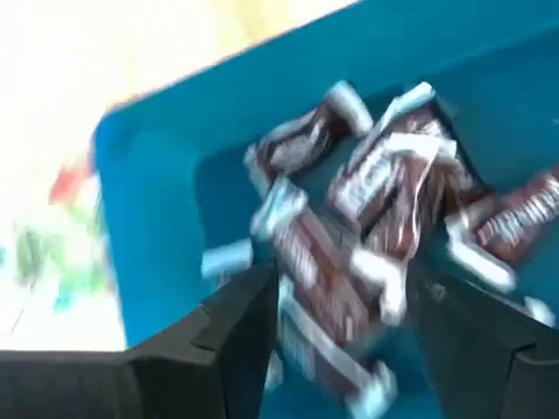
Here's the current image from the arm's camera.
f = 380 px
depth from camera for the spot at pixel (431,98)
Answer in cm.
18.5 centimeters
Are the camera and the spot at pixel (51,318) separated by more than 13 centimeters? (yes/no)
yes
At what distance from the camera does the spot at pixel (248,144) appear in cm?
22.9 centimeters
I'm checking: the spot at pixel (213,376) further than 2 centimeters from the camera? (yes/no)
yes
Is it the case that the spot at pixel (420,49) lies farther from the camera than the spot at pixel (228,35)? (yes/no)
no
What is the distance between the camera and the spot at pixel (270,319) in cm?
9.2 centimeters
